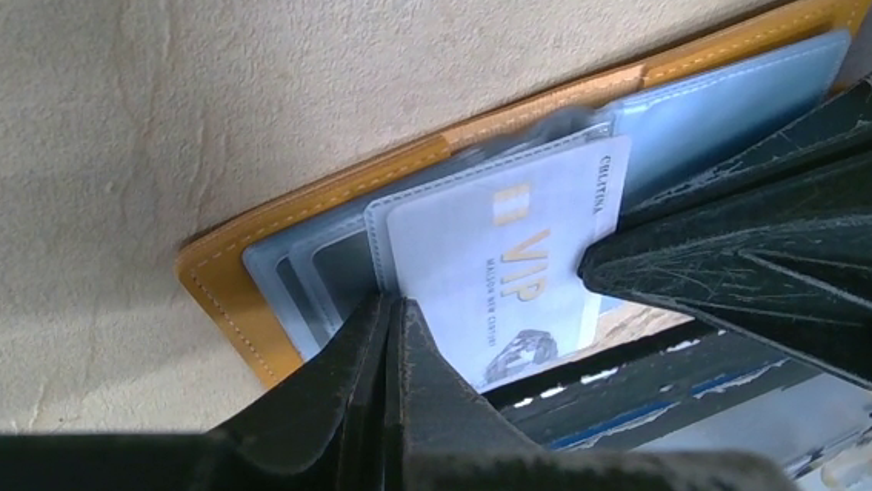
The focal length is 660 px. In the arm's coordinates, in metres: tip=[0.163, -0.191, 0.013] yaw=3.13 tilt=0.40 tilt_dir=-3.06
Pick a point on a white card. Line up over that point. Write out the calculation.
White card: pixel (502, 270)
Spot straight below the gripper: (373, 271)
Error right in the image ≈ 0.029 m
Error up in the image ≈ -0.002 m
Image right, in the arm's axes = (cos(yaw), sin(yaw)) = (cos(3.13), sin(3.13)) = (-1.000, 0.012)
Image up, in the arm's axes = (-sin(yaw), cos(yaw)) = (-0.012, -1.000)
Move = error right · image right + error up · image up = 0.029 · (-1.000, 0.012) + (-0.002) · (-0.012, -1.000) = (-0.029, 0.002) m
Target = tip + move = (0.163, -0.191) + (-0.029, 0.002) = (0.134, -0.189) m
Distance to move = √((-0.029)² + 0.002²) = 0.029 m
Lined up to begin with (within 0.02 m)? 0.029 ≥ 0.02, so no
